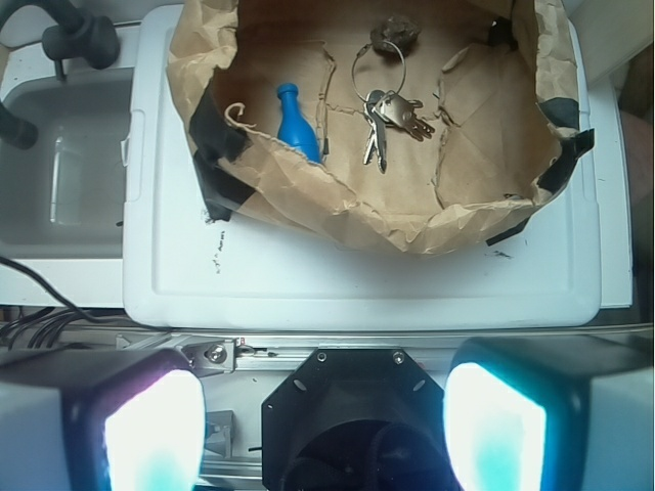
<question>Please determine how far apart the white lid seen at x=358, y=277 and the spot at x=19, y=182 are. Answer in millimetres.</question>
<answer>327 millimetres</answer>
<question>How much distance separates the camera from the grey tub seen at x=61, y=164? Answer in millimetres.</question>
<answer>297 millimetres</answer>
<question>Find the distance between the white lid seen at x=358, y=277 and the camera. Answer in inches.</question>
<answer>10.9 inches</answer>
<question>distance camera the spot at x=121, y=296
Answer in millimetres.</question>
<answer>284 millimetres</answer>
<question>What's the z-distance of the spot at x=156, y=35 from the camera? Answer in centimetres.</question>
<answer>29.6 centimetres</answer>
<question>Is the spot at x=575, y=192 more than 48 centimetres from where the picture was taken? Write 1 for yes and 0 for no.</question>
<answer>0</answer>
